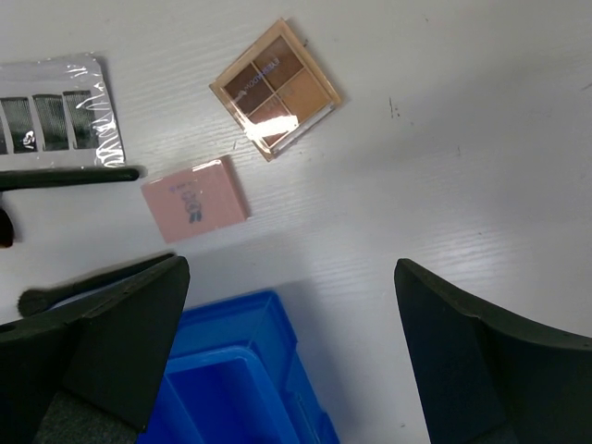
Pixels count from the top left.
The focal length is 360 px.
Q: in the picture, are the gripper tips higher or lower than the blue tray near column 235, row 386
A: Higher.
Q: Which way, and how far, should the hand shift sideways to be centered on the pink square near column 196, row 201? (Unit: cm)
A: 7.8 centimetres to the left.
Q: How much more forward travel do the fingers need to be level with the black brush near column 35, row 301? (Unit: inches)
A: 3.0 inches.
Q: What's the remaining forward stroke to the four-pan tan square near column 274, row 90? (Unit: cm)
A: 14.7 centimetres.
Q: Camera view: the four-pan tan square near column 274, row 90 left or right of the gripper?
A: Left.
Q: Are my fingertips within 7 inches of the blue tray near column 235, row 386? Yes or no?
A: No.
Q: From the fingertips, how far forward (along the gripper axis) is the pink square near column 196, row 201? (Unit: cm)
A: 11.0 centimetres.
